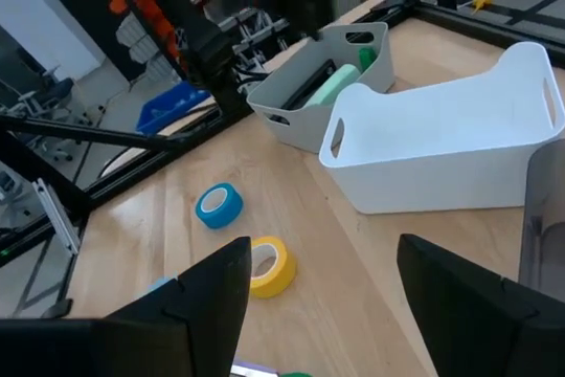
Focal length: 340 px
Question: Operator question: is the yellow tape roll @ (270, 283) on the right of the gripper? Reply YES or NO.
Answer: NO

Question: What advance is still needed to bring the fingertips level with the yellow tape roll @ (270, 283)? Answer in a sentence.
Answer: Looking down the gripper's axis, the fingertips are behind the yellow tape roll @ (270, 283) by 18.5 cm.

